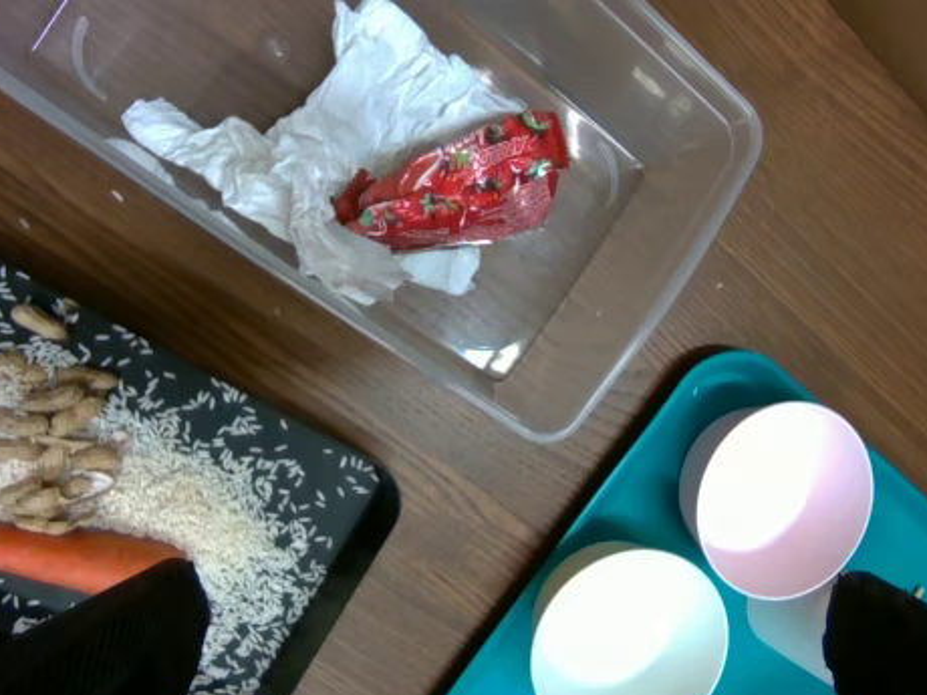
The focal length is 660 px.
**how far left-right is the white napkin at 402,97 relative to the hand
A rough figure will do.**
2 in to the left to line up with the white napkin at 402,97.

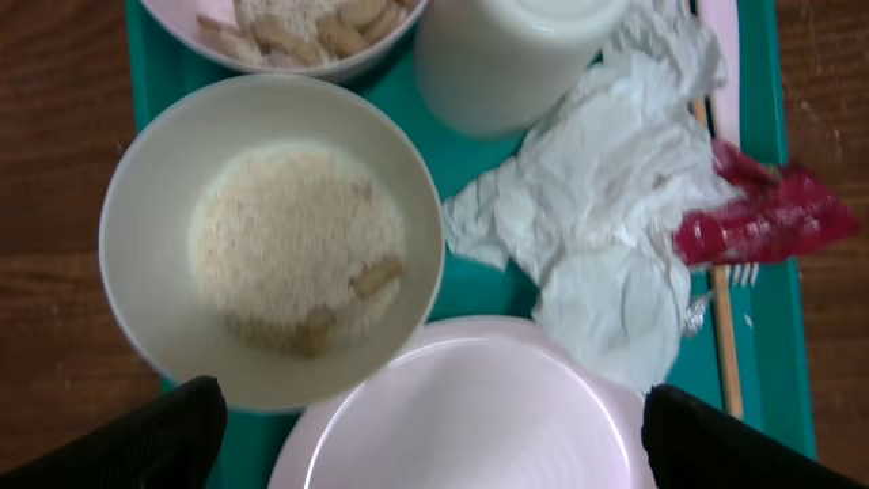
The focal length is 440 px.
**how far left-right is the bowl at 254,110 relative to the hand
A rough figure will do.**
3 in to the left to line up with the bowl at 254,110.

